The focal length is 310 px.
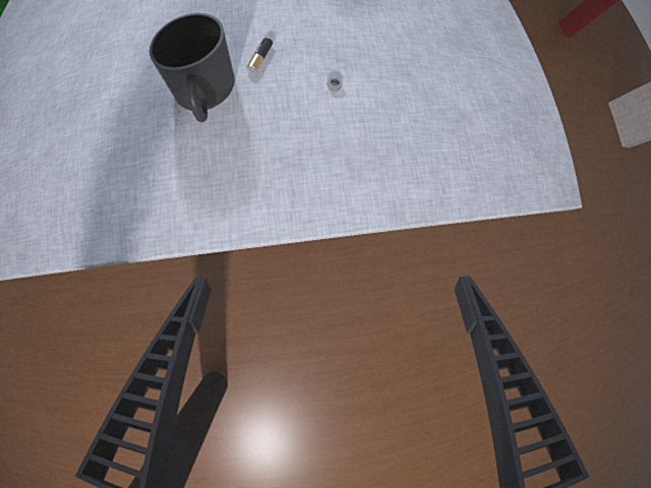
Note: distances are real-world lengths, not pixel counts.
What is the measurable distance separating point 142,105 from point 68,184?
0.14m

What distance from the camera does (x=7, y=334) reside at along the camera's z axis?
2.639ft

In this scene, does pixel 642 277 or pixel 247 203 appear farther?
pixel 642 277

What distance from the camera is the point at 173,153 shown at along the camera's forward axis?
0.31m

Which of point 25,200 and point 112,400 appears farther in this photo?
point 112,400

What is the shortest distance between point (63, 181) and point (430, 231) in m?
1.06

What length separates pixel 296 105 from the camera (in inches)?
13.07

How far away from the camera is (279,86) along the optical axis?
331 millimetres

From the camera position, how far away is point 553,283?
114.0 cm

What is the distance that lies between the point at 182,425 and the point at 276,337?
0.46 meters

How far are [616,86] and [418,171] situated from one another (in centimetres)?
261.3

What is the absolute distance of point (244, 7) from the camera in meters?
0.33

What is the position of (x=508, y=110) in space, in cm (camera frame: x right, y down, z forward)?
(27.1, -19.9, 37.4)

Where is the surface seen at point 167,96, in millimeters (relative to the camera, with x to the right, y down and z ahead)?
(-193, -180, 312)

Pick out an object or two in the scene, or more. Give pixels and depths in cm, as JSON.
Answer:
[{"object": "nut", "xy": [334, 80], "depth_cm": 33.6}, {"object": "mug", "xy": [187, 49], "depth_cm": 28.5}, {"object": "battery", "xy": [259, 55], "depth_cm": 31.6}]

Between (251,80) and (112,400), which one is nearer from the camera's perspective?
(251,80)

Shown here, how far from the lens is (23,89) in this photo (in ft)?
0.92

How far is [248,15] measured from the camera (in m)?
0.33
